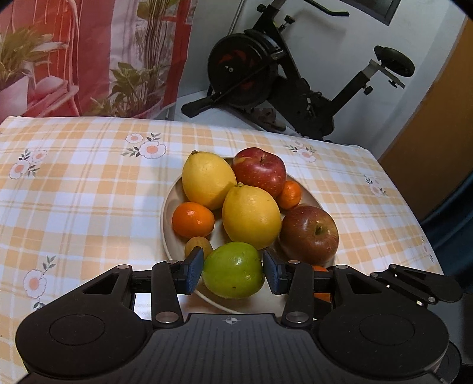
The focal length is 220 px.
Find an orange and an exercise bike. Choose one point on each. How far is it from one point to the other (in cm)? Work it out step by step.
Orange: pixel (192, 220), depth ≈ 20.2 cm
Exercise bike: pixel (244, 63), depth ≈ 105.9 cm
Offset across the image ≈ 78.6 cm
Depth offset = 105.9 - 20.2 = 85.7 cm
Straight-line distance = √(offset across the image² + depth offset²) = √(78.6² + 85.7²) = 116.3 cm
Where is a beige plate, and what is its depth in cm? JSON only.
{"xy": [263, 302], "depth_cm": 18.4}
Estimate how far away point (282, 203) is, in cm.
26.3
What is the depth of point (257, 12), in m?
1.06
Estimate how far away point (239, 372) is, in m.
0.04
